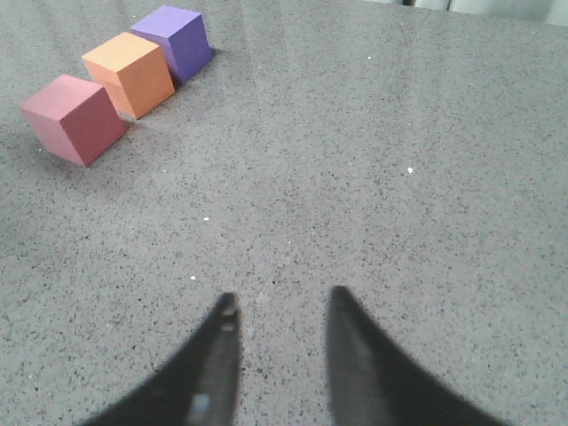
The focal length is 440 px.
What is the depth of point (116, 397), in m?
0.289
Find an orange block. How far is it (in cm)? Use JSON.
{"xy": [127, 64], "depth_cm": 44.8}
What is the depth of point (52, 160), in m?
0.454
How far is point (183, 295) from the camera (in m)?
0.334
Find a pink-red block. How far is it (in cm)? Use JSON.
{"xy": [72, 115], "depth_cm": 40.8}
